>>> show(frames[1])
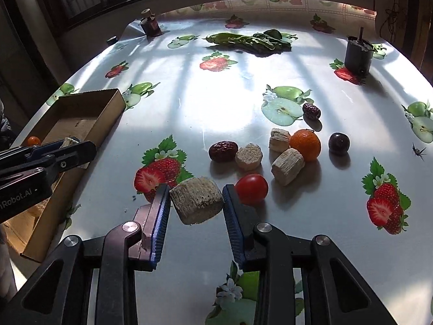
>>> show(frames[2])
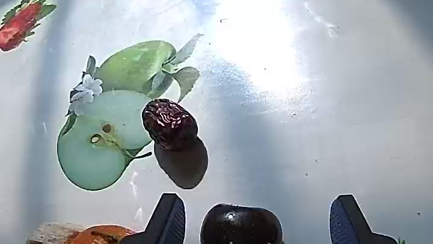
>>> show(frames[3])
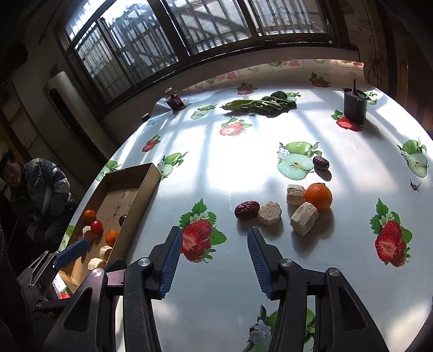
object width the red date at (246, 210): 0.9 in
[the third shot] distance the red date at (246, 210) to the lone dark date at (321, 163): 5.0 in
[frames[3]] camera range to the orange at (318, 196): 6.2 in
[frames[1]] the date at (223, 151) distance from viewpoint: 8.1 in
